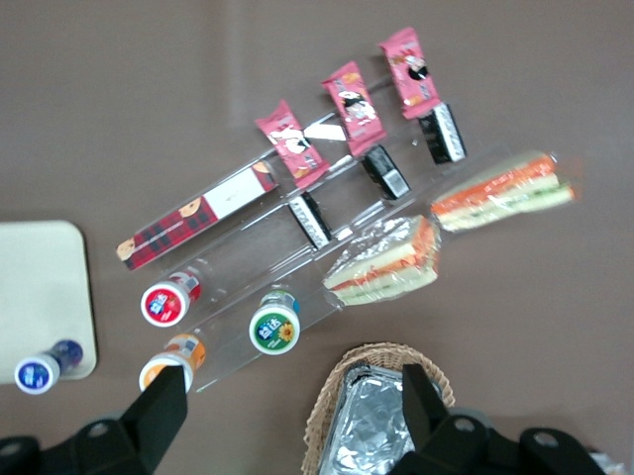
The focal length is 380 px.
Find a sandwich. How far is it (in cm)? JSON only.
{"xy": [505, 188], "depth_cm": 42.1}
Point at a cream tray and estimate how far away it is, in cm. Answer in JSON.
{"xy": [39, 286], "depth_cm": 63.0}
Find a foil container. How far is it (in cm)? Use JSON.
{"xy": [370, 426], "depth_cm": 62.1}
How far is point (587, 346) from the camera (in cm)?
68.0
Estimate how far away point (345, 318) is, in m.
0.657
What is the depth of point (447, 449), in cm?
8.7
